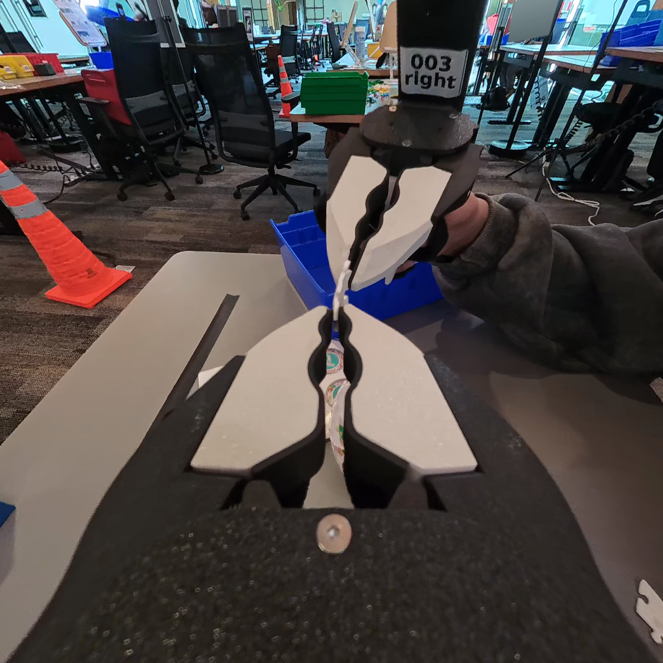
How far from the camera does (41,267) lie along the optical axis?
71.32 inches

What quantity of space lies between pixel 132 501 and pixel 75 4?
14.758ft

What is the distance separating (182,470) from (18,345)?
1.904 metres

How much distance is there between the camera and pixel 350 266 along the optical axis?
0.151 m

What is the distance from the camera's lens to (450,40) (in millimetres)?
157

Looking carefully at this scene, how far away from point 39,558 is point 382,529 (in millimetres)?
376

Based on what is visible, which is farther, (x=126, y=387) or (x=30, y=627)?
(x=126, y=387)

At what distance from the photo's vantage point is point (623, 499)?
27.4 cm

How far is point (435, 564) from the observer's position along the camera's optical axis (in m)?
0.045

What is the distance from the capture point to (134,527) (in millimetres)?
54

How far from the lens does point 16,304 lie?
5.156 ft

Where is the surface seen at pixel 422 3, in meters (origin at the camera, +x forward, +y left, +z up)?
(0.146, -0.046, 0.165)

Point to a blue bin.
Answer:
(314, 260)

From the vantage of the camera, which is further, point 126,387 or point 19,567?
point 126,387

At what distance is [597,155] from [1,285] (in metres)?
4.184

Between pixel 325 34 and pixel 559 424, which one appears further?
pixel 325 34

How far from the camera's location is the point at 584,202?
2210mm

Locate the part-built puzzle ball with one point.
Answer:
[338, 434]

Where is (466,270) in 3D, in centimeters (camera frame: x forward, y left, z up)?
(32.5, -15.2, 6.8)

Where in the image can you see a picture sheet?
(333, 359)
